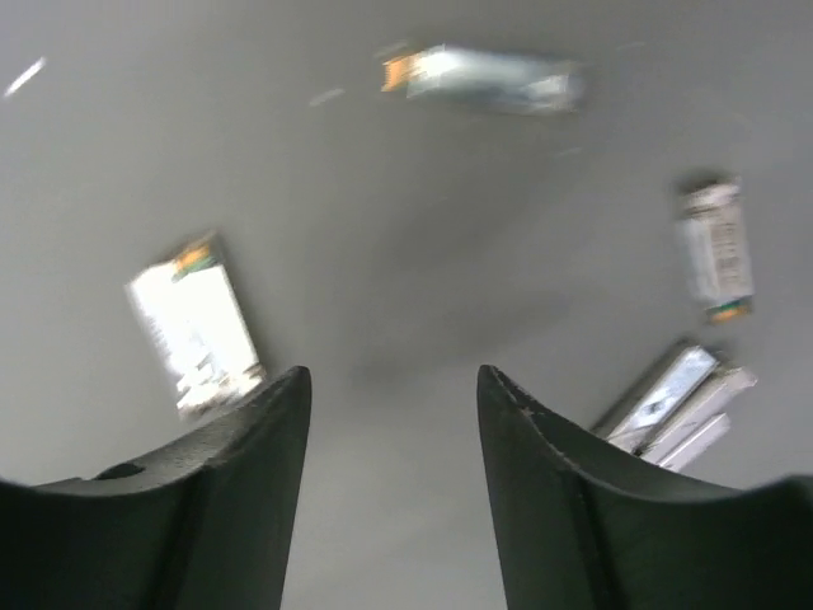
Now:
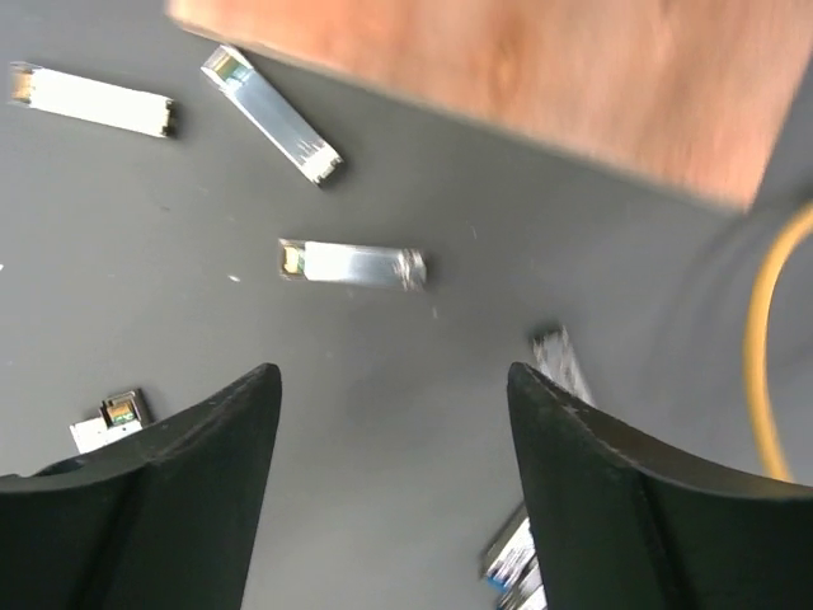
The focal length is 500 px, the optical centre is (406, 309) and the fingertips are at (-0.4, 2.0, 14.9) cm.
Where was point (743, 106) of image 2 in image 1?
out of view
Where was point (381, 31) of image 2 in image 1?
out of view
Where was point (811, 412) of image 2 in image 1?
out of view
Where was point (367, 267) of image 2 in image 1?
[504, 82]
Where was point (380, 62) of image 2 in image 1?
out of view
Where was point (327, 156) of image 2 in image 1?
out of view
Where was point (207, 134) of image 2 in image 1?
out of view
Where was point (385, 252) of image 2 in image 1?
[527, 63]
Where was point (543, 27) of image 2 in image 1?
out of view
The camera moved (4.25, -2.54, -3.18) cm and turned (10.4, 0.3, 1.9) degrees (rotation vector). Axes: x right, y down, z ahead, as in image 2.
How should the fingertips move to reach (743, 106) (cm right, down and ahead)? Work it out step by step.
Match in image 1: out of view, so can't triangulate
Depth ≈ 18.3 cm
Right of the camera ≈ 12.6 cm
Down from the camera ≈ -7.6 cm
From the fingertips = (right, down, depth) − fingertips = (12.6, -7.6, 18.3) − (-0.4, 2.0, 14.9) = (13.0, -9.6, 3.4) cm
Is that point where the fingertips would close? no
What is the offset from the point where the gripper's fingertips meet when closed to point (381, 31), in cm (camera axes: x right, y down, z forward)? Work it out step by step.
Match in image 1: out of view, so can't triangulate
Depth ≈ 17.0 cm
Right of the camera ≈ -0.8 cm
Down from the camera ≈ -9.6 cm
From the fingertips = (right, down, depth) − fingertips = (-0.8, -9.6, 17.0) − (-0.4, 2.0, 14.9) = (-0.4, -11.6, 2.1) cm
Is that point where the fingertips would close? no
